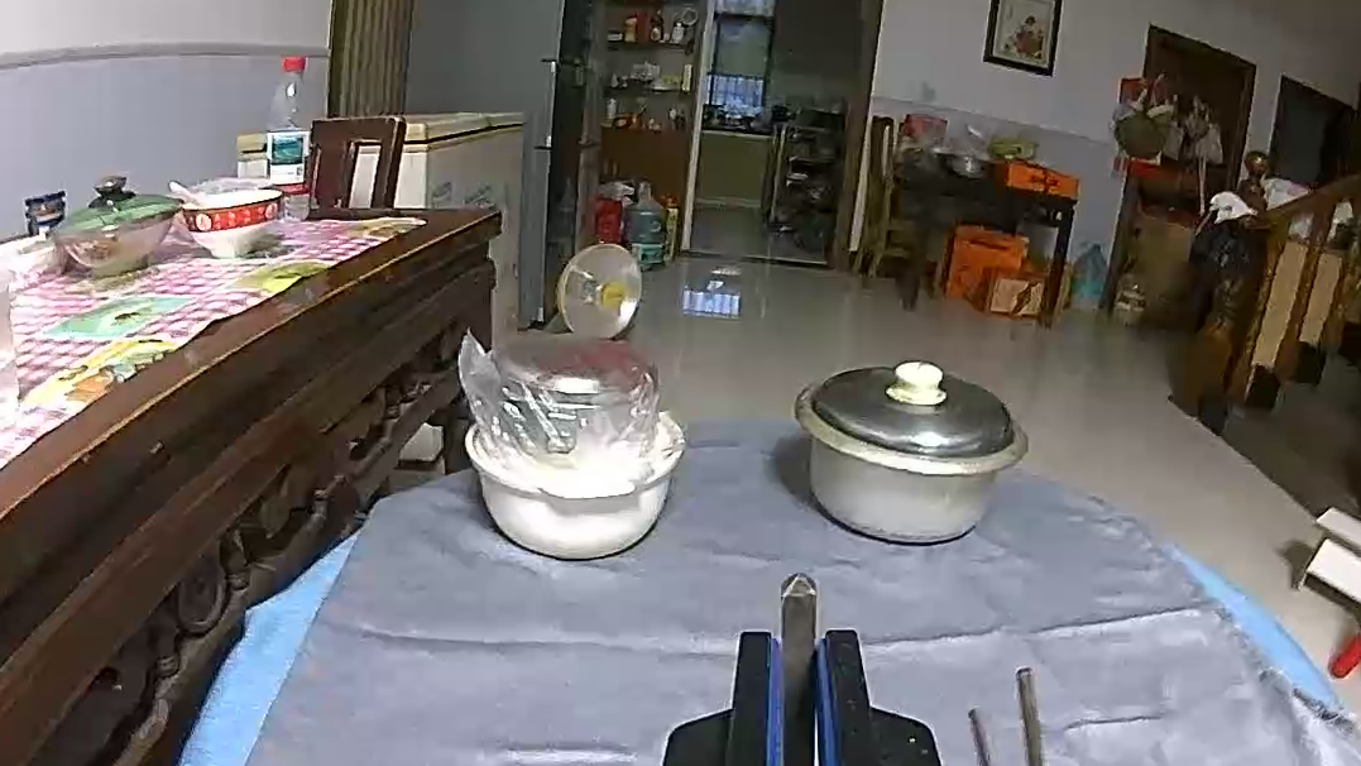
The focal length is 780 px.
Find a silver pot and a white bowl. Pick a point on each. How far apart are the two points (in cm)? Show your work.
Silver pot: pixel (909, 450), depth ≈ 65.4 cm
White bowl: pixel (557, 525), depth ≈ 58.6 cm
Gap across the image ≈ 28.8 cm
Depth gap = 65.4 - 58.6 = 6.8 cm
Straight-line distance = sqrt(gap across the image^2 + depth gap^2) = sqrt(28.8^2 + 6.8^2) = 29.6 cm
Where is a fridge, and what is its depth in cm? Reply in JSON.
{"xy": [502, 34], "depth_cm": 248.6}
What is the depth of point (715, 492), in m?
0.75
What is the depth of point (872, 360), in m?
3.18
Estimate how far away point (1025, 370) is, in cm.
336.4
